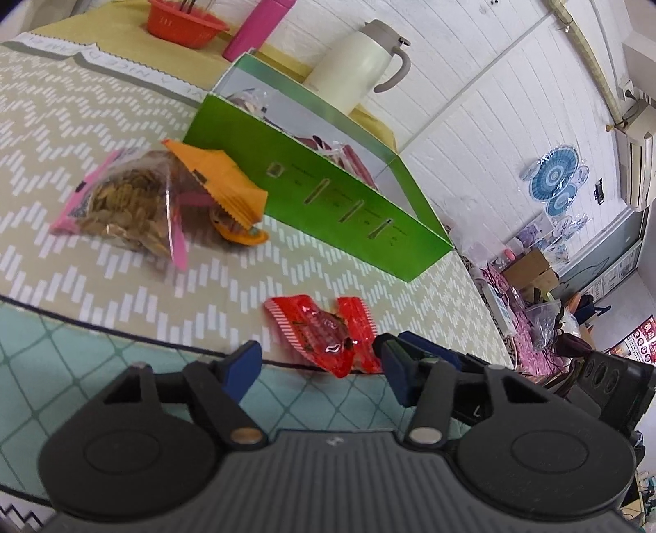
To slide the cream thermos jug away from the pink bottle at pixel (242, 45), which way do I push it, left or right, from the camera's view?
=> Right
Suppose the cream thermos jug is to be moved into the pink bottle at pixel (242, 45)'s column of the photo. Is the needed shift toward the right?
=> No
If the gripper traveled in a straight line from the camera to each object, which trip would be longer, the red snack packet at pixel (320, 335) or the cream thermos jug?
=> The cream thermos jug
